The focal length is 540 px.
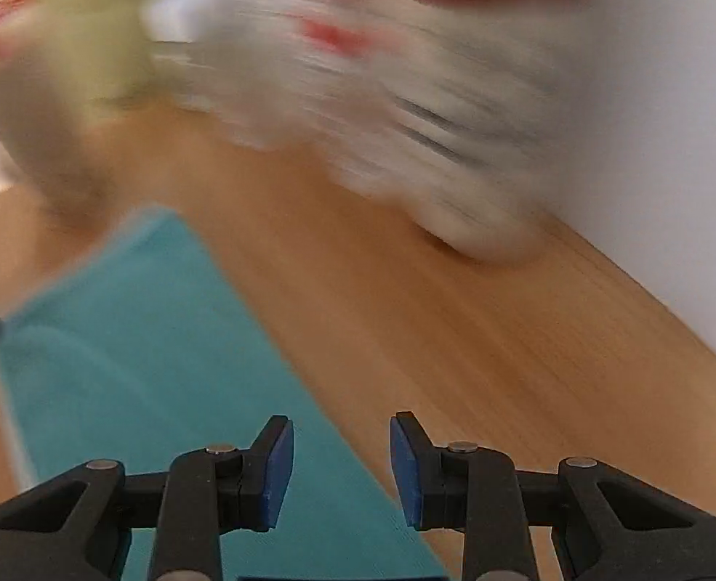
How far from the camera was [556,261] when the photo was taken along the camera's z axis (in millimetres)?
294

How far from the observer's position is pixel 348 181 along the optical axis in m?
0.36

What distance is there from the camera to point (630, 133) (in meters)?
0.23

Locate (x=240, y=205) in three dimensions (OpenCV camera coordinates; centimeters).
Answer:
(-7.8, -5.7, 35.8)

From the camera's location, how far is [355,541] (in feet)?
0.71

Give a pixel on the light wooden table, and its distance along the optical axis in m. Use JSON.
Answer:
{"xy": [532, 354], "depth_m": 0.262}

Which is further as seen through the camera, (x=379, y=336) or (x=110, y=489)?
(x=379, y=336)

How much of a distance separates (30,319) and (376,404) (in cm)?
24.4

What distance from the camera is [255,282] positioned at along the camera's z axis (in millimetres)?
316

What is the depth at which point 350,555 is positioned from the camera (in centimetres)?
21.2

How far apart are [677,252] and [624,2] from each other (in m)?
0.13

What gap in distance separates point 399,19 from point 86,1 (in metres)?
0.40

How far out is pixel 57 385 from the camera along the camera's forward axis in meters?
0.29

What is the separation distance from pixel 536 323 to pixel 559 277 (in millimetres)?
34

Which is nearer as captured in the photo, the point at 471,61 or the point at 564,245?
the point at 471,61

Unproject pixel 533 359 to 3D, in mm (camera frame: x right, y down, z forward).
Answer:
(87, 34, 259)

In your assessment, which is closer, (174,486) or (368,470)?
(174,486)

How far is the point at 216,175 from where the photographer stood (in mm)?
382
